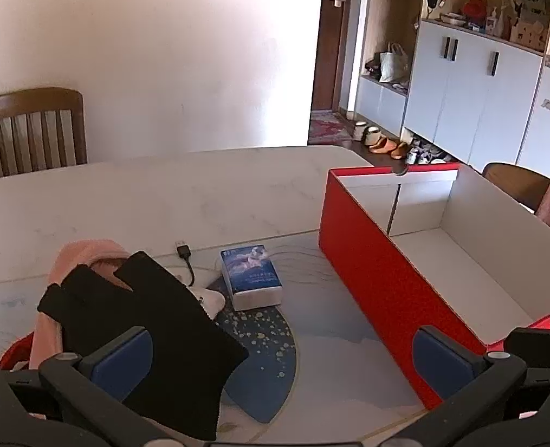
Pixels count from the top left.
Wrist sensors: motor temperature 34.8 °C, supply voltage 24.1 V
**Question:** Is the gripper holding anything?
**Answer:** No, the gripper doesn't appear to be holding anything.

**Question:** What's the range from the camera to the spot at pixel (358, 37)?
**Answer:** 297.6 cm

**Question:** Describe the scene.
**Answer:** A light-colored table holds a large open red box with a white interior, a small blue and white box, a cable end, and a pile of black and pink fabric. A wooden chair stands behind the table on the left. In the background there are white cabinets and several shoes on the floor near a doorway.

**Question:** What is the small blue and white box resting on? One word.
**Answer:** Table

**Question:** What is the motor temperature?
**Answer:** The motor temperature is 34.8 °C.

